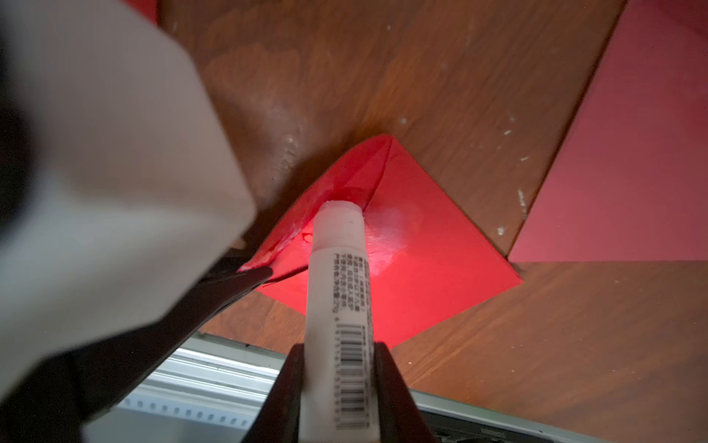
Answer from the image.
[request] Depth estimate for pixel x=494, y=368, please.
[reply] About 199 millimetres.
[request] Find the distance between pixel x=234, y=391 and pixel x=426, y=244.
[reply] About 211 millimetres.
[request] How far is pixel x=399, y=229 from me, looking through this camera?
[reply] About 122 millimetres.
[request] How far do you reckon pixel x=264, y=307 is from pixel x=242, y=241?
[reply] About 53 millimetres.
